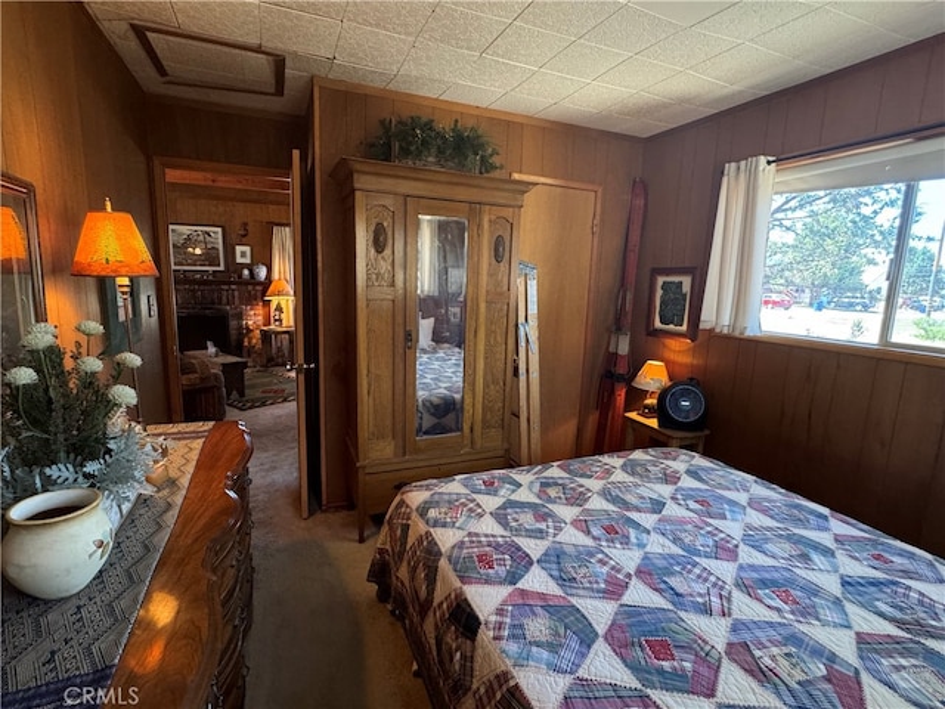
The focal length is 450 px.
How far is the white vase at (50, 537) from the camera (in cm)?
81.7
